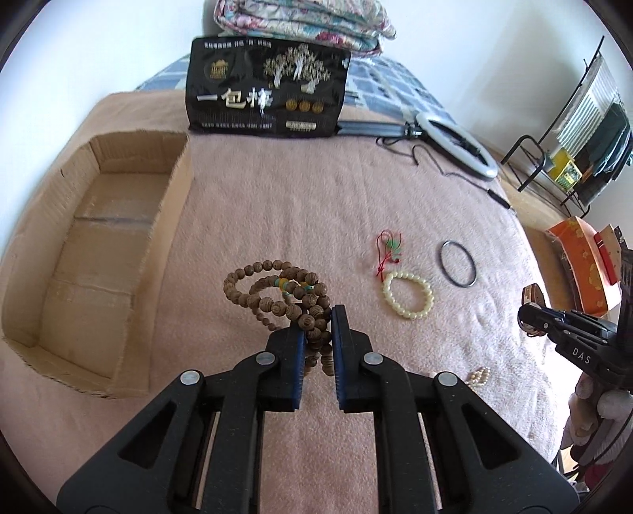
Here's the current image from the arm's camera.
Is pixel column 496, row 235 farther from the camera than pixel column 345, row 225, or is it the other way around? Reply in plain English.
Farther: pixel column 496, row 235

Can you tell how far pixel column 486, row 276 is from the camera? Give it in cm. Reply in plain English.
29.5 centimetres, roughly.

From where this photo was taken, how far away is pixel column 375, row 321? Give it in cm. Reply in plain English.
Looks like 22.4 centimetres.

